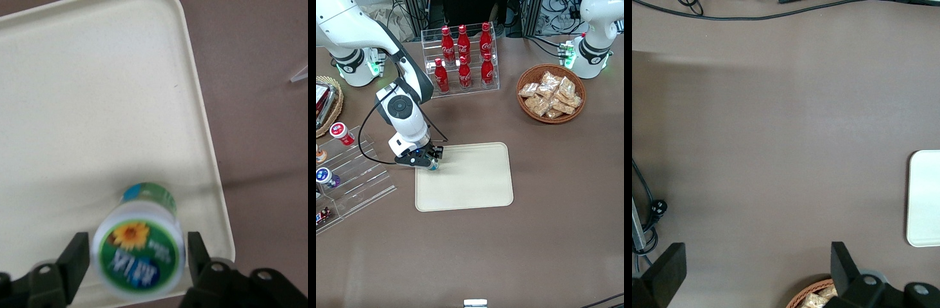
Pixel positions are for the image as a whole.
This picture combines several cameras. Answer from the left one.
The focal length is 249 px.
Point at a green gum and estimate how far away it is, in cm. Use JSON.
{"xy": [139, 254], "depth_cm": 13.3}
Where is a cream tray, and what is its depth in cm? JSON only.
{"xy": [75, 96], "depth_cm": 21.9}
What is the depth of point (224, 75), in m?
0.213
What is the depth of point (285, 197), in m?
0.219
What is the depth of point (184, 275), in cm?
22.7
